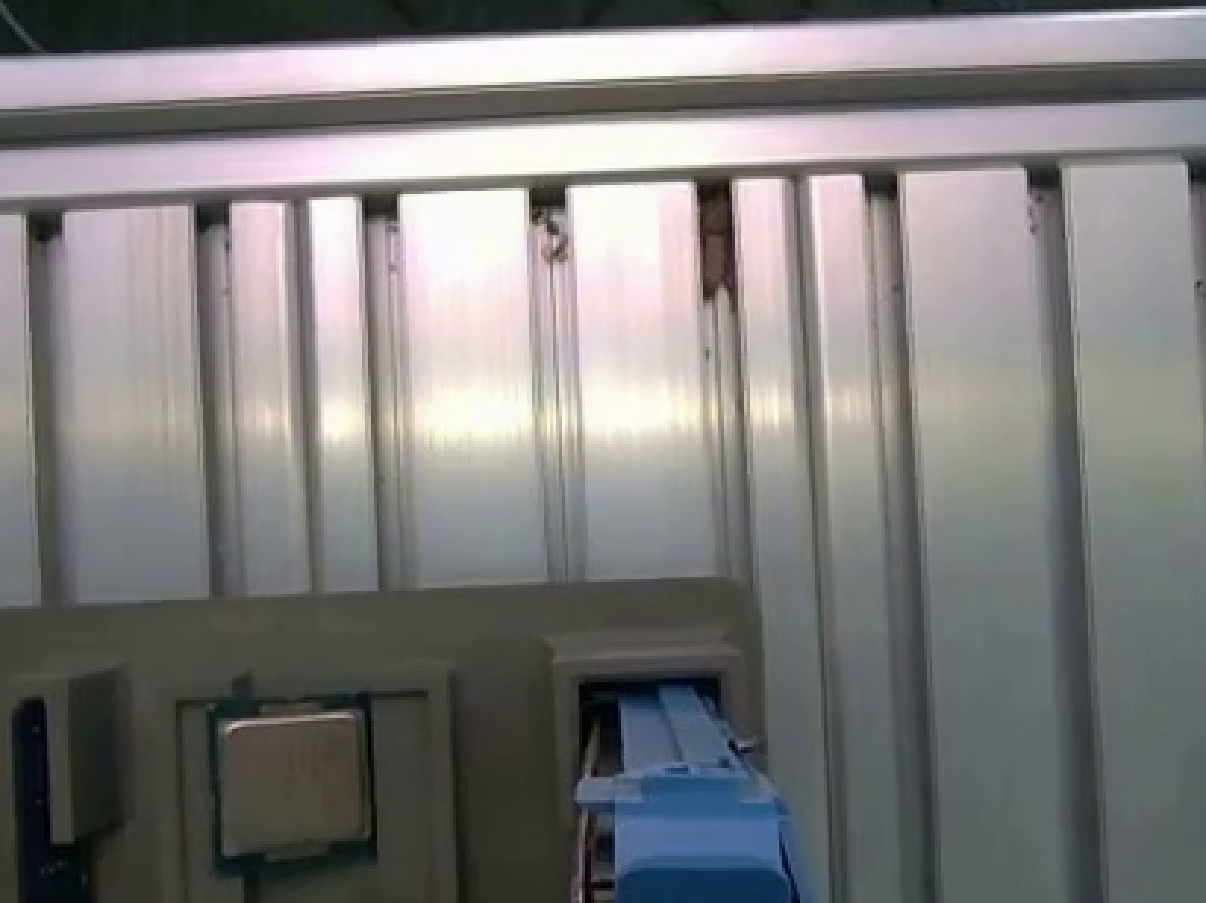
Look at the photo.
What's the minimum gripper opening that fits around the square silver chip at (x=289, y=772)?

3.1 cm

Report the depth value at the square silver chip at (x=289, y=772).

25.6 cm

